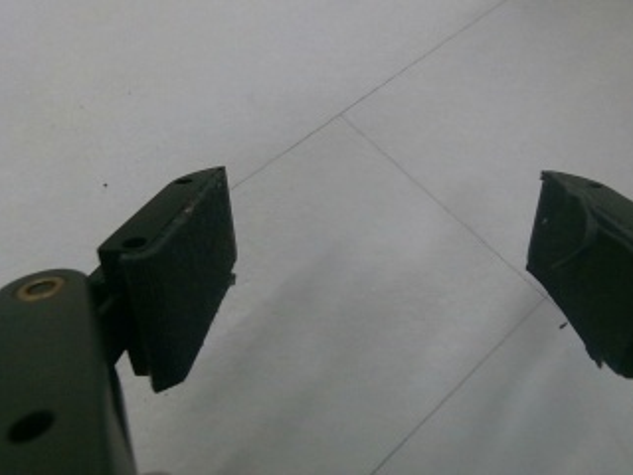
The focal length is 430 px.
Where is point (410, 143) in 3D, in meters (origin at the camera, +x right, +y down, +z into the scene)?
(0.033, -0.033, 0.147)

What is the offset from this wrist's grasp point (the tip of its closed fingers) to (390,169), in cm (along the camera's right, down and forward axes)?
(1.1, -1.9, 3.7)

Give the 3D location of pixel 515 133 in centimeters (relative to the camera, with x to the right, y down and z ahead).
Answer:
(7.0, -3.6, 14.5)

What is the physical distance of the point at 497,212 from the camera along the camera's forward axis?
13.3cm

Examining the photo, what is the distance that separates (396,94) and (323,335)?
93 millimetres

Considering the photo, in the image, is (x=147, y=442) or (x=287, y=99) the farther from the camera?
(x=287, y=99)

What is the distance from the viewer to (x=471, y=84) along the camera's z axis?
0.512 ft

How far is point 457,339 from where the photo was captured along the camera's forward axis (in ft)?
0.385

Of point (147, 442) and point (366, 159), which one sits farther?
point (366, 159)

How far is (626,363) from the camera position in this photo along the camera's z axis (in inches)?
2.69

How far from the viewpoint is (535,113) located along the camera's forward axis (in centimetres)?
14.7

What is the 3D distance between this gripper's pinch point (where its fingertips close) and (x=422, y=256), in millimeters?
31

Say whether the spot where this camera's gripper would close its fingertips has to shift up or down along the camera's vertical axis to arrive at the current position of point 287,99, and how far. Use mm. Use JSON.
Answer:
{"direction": "up", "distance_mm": 47}

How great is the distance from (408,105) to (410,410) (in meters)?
0.104

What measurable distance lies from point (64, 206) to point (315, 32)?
0.114 m

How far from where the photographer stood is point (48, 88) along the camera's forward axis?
0.579ft

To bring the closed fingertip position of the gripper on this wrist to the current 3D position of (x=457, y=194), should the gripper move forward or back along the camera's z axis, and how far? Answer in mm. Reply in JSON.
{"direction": "forward", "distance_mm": 30}

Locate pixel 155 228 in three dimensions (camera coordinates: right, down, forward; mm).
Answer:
(-29, -2, 82)

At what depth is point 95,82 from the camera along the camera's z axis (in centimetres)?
17.5

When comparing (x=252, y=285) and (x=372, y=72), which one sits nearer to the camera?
(x=252, y=285)

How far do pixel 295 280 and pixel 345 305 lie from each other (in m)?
0.017

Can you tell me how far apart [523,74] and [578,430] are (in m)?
0.124

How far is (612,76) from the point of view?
0.151m

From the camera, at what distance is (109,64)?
0.587 ft

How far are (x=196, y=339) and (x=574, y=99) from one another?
0.491ft
